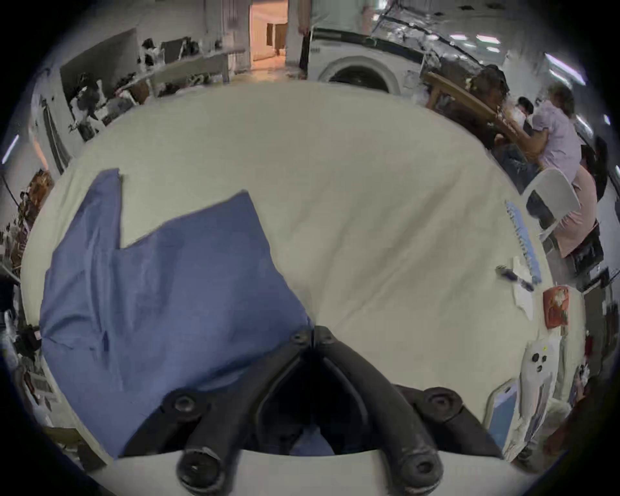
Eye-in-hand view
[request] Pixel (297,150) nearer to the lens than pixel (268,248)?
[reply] No
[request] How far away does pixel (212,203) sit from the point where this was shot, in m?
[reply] 0.173
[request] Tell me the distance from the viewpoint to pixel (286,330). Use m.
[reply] 0.120
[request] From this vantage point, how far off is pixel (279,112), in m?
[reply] 0.301
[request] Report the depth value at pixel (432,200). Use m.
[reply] 0.201
